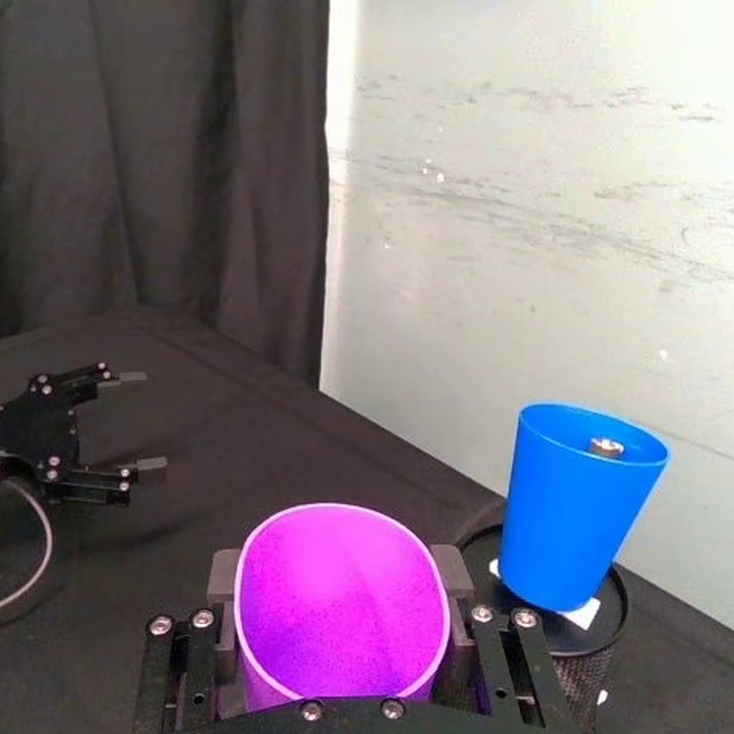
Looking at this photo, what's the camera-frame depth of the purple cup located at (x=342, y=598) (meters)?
0.165

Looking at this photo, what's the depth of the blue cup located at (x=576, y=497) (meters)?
0.254

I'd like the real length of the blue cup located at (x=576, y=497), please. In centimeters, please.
9.5

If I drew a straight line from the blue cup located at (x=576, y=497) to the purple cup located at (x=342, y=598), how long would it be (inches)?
5.4

